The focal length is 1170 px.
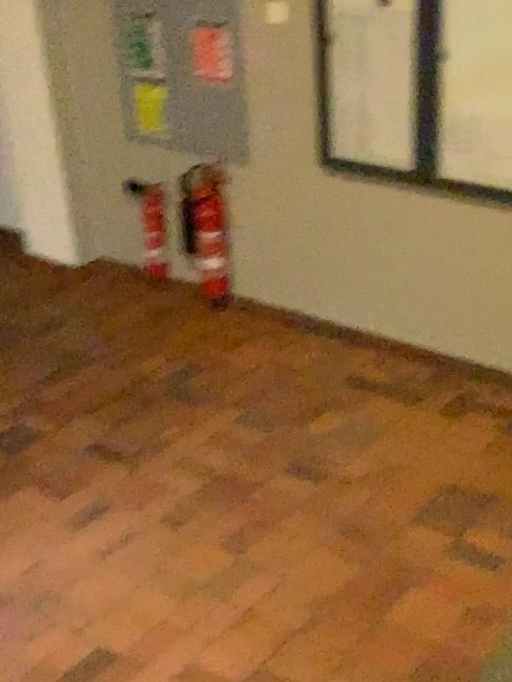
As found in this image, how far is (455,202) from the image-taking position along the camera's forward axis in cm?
492

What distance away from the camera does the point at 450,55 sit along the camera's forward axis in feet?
15.3

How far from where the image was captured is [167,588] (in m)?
4.02

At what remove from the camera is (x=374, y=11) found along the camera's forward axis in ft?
15.8

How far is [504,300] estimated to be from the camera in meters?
4.95

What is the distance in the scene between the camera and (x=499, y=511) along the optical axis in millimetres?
4260

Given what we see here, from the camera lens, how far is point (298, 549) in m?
4.16

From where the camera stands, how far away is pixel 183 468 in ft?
15.3

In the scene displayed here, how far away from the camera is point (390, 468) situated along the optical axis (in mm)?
4552
